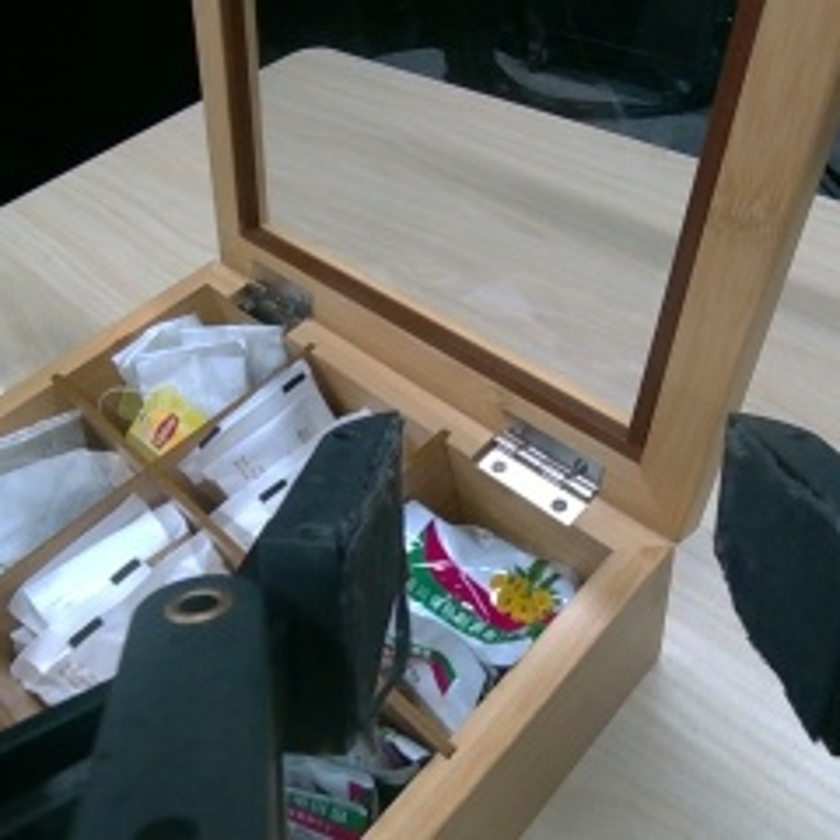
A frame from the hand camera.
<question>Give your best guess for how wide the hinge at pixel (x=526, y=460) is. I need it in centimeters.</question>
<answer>1.9 centimeters.</answer>
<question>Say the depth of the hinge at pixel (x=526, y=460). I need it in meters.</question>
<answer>0.235 meters.</answer>
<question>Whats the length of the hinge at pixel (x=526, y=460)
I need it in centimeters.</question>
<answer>3.6 centimeters.</answer>
